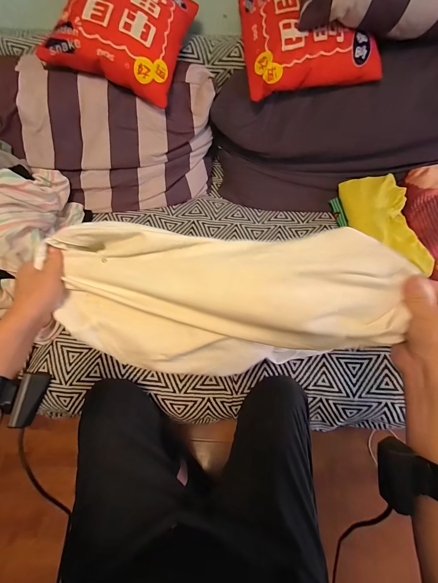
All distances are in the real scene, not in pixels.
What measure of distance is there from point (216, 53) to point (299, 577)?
4.185 ft

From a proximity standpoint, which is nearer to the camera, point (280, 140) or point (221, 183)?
point (280, 140)

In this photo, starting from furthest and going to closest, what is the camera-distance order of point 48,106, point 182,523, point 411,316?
point 48,106, point 182,523, point 411,316

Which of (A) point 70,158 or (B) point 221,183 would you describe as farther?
(B) point 221,183

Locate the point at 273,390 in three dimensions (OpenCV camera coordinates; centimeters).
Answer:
(11.7, 21.1, 56.2)

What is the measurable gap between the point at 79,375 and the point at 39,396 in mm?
320

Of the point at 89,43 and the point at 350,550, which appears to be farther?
the point at 350,550

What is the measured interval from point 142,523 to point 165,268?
0.431 meters

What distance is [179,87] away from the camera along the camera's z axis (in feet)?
2.615

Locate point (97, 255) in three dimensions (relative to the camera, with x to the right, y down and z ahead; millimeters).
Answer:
(-192, -57, 416)

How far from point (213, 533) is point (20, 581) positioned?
2.486 feet

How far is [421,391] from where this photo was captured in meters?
0.299

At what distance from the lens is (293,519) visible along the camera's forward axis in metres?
0.442

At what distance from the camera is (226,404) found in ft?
2.110

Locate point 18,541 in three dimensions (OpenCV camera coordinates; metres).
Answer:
(-0.595, 0.742, 0.779)

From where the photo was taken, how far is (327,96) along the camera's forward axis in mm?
751

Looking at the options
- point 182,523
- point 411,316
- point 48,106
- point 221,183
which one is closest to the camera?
point 411,316

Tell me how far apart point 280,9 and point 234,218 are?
55.8 centimetres

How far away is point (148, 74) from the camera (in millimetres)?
722

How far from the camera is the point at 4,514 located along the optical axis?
78.3cm

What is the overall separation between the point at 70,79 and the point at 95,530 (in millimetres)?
1078

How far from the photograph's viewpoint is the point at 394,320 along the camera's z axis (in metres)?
0.319

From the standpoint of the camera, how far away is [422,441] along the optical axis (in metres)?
0.297
